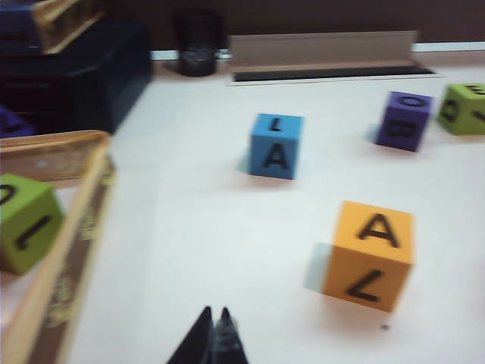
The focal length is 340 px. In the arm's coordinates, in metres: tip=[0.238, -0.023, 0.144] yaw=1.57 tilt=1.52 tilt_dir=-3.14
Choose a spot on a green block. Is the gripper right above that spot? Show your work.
Green block: at (23, 224)
Spot straight below the gripper: below the picture
Error right in the picture ~ -0.159 m
Error up in the picture ~ 0.134 m
Picture right, in the arm's axes = (cos(yaw), sin(yaw)) = (cos(1.57), sin(1.57)) = (0.001, 1.000)
Picture up, in the arm's axes = (-sin(yaw), cos(yaw)) = (-1.000, 0.001)
Move = error right * picture right + error up * picture up = -0.159 * (0.001, 1.000) + 0.134 * (-1.000, 0.001) = (-0.134, -0.159) m
Target = tip + move = (0.238, -0.023) + (-0.134, -0.159) = (0.104, -0.182) m
Distance to move = sqrt((-0.134)**2 + (-0.159)**2) = 0.208 m
Lined up (within 0.02 m)? 0.208 >= 0.02, so no
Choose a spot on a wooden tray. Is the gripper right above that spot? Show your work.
Wooden tray: at (68, 219)
Spot straight below the gripper: below the picture
Error right in the picture ~ -0.122 m
Error up in the picture ~ 0.132 m
Picture right, in the arm's axes = (cos(yaw), sin(yaw)) = (cos(1.57), sin(1.57)) = (0.001, 1.000)
Picture up, in the arm's axes = (-sin(yaw), cos(yaw)) = (-1.000, 0.001)
Move = error right * picture right + error up * picture up = -0.122 * (0.001, 1.000) + 0.132 * (-1.000, 0.001) = (-0.132, -0.122) m
Target = tip + move = (0.238, -0.023) + (-0.132, -0.122) = (0.106, -0.145) m
Distance to move = sqrt((-0.132)**2 + (-0.122)**2) = 0.180 m
Lined up (within 0.02 m)? 0.180 >= 0.02, so no
